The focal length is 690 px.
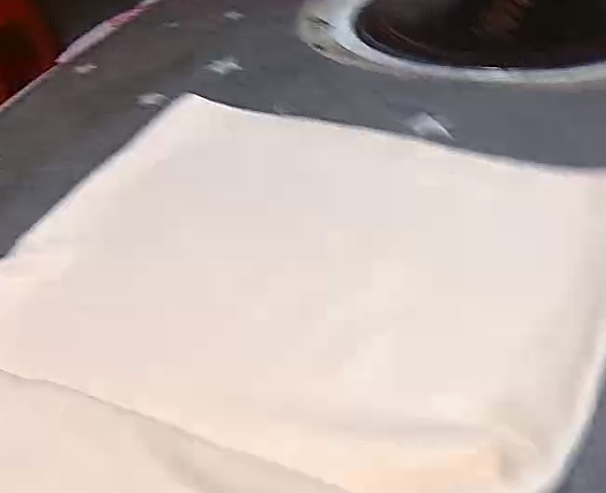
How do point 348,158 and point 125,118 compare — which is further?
point 125,118

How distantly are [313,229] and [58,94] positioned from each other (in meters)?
0.31

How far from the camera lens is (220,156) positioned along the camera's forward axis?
1.214 feet

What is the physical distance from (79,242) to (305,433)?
0.563ft

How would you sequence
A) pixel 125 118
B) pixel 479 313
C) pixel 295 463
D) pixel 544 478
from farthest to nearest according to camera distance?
pixel 125 118 > pixel 479 313 > pixel 295 463 > pixel 544 478

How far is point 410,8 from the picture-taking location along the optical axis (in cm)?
53.5

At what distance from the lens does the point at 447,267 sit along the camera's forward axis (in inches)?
10.76

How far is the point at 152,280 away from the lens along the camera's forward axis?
30.1 cm

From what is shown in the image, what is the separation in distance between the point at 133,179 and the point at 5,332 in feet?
0.38

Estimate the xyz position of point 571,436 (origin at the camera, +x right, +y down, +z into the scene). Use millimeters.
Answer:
(82, 57, 195)

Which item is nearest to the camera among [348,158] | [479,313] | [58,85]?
[479,313]

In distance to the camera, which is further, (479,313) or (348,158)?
(348,158)

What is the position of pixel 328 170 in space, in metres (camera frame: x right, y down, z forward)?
(0.012, -0.038, 0.343)

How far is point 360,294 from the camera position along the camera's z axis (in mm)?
270

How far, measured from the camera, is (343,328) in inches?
10.11

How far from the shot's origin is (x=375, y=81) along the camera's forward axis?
16.87 inches

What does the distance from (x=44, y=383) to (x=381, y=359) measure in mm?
136

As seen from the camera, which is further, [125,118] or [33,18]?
[33,18]

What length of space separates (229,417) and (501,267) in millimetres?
121

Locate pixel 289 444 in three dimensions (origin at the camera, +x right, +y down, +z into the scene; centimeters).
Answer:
(-0.5, 6.4, 21.9)

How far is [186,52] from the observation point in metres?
0.53

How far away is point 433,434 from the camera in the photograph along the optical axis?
0.21 meters

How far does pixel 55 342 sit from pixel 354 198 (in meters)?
0.15
